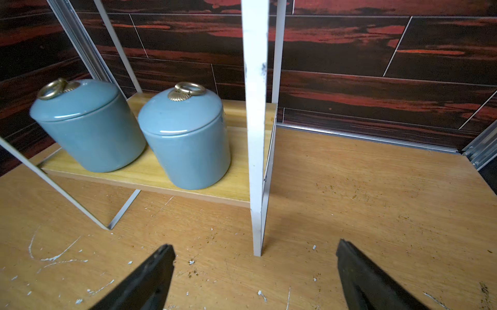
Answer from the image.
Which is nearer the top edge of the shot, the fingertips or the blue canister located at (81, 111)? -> the blue canister located at (81, 111)
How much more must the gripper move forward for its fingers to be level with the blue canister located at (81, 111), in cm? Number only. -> 10.0
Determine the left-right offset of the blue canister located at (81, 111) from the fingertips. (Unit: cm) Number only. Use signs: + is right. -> -16.3
